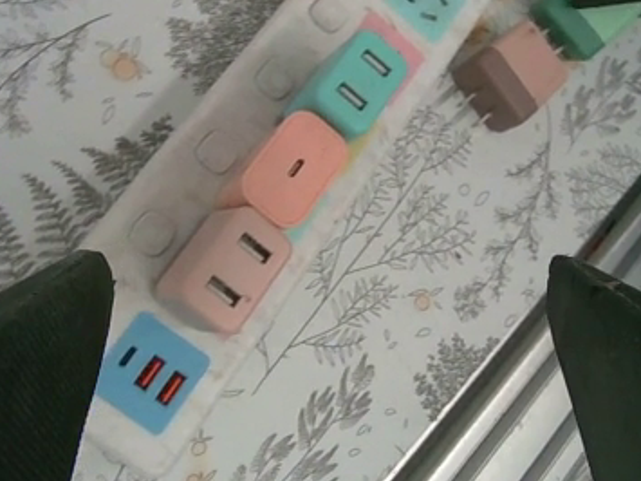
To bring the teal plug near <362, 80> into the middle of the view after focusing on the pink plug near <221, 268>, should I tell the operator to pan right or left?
right
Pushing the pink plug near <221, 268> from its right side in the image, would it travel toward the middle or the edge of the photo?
the edge
